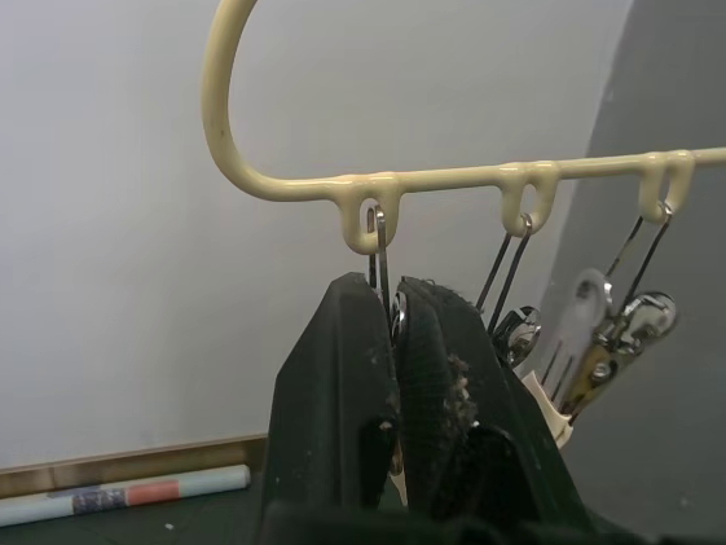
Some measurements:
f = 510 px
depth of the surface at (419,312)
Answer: Approximately 8.4 centimeters
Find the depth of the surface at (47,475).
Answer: Approximately 93.4 centimeters
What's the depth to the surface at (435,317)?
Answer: Approximately 8.0 centimeters
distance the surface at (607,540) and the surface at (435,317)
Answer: Approximately 3.7 centimeters
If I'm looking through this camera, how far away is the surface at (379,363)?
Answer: Approximately 7.0 centimeters
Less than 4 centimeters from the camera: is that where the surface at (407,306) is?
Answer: No
